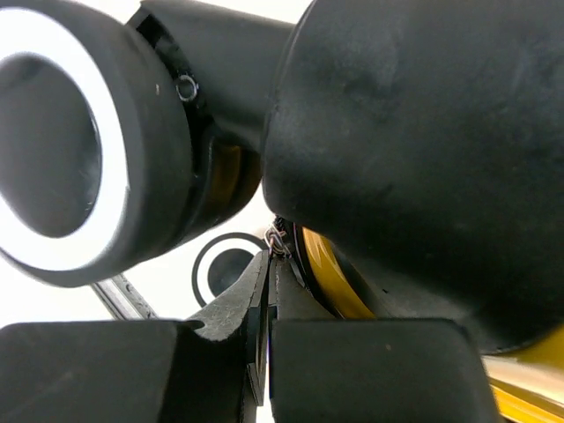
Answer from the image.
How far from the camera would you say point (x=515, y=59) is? Roughly 4.8 cm
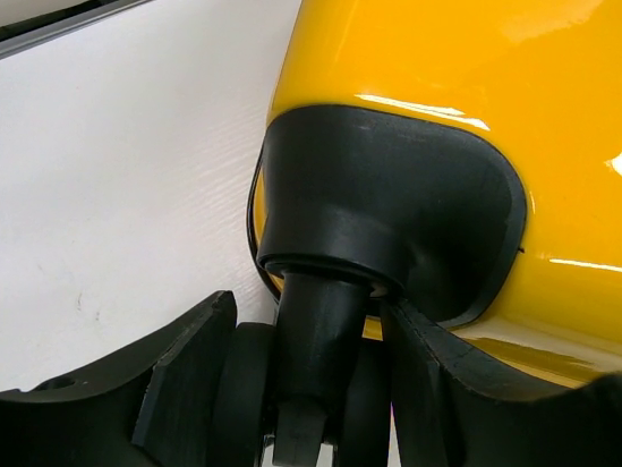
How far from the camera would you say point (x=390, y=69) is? Roughly 12.1 cm
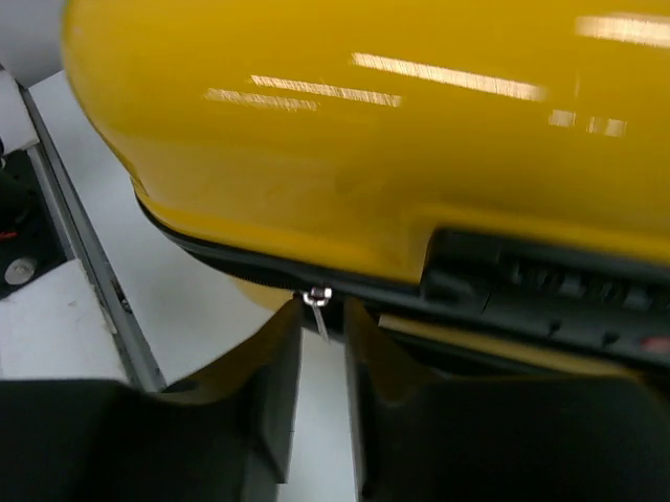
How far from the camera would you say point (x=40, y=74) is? Roughly 57.9 cm
